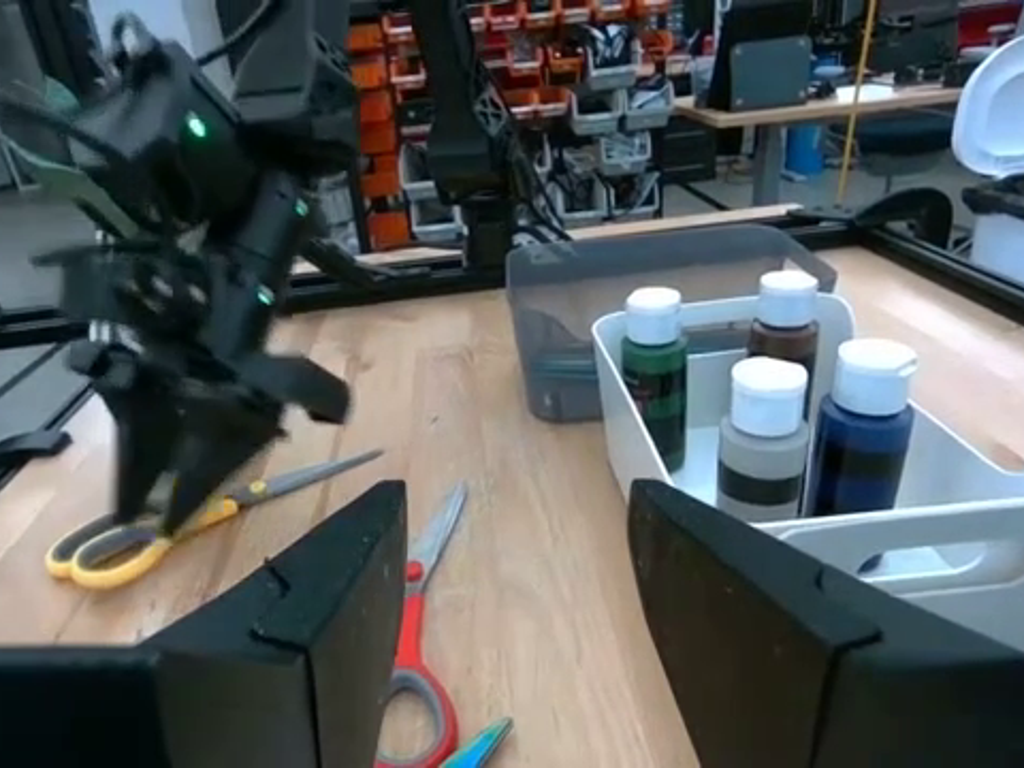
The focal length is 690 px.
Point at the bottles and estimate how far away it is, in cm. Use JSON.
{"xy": [766, 395], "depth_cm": 26.4}
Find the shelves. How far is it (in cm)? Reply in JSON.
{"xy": [532, 54], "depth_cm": 211.2}
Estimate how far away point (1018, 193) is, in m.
1.64
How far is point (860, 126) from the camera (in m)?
2.61
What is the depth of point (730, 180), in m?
3.61
